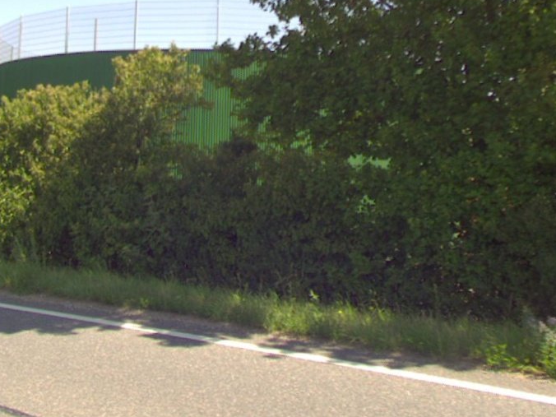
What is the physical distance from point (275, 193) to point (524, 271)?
2719 mm

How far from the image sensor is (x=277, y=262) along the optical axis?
9.07 metres

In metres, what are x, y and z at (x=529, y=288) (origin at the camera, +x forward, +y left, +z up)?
(7.95, -2.25, -0.69)

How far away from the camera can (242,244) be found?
9.68 meters

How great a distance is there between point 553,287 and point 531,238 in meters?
0.45

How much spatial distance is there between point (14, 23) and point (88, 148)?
18.0m

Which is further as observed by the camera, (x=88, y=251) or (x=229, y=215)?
(x=88, y=251)

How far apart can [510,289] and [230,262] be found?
3077mm

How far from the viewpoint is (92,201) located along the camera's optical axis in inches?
424

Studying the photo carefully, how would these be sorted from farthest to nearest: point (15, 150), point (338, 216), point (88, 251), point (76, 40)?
point (76, 40)
point (15, 150)
point (88, 251)
point (338, 216)

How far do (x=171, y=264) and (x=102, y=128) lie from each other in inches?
95.2

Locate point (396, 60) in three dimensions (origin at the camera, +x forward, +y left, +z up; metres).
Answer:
(8.90, -1.24, 1.54)

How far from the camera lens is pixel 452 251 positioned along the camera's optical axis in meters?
8.38

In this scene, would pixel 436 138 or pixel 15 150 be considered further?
pixel 15 150

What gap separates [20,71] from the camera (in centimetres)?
2636

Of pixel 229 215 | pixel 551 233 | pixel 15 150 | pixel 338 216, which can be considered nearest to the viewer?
pixel 551 233

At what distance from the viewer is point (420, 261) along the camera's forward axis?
8493 millimetres

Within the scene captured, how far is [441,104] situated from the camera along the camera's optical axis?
862 centimetres

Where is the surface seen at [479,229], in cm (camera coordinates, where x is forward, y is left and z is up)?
(850, -195, -18)

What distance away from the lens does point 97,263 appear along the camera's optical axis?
9952mm

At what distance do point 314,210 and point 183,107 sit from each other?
322cm

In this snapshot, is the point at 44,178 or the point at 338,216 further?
the point at 44,178

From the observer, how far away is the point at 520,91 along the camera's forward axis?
830 cm
